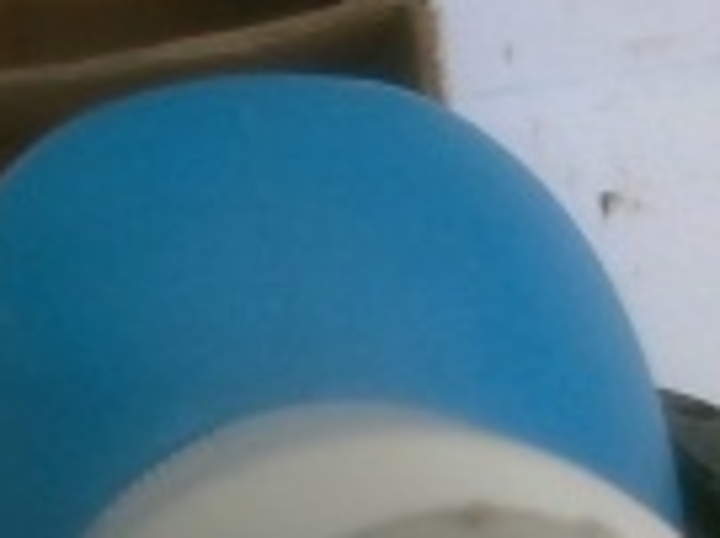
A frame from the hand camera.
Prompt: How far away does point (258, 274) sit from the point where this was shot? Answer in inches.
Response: Roughly 3.0 inches from the viewpoint.

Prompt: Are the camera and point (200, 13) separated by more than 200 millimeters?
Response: Yep.

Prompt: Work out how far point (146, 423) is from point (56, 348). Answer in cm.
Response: ~1.0 centimeters

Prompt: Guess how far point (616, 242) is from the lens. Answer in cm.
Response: 39.9 centimeters, roughly.

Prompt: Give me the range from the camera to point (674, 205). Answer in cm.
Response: 40.2 centimeters.

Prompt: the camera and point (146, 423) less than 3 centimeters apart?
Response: Nope.

